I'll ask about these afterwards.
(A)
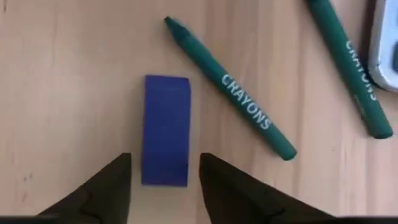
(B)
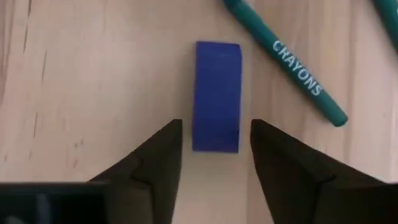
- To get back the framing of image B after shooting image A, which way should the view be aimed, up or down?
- down
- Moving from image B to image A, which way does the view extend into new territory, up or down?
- up
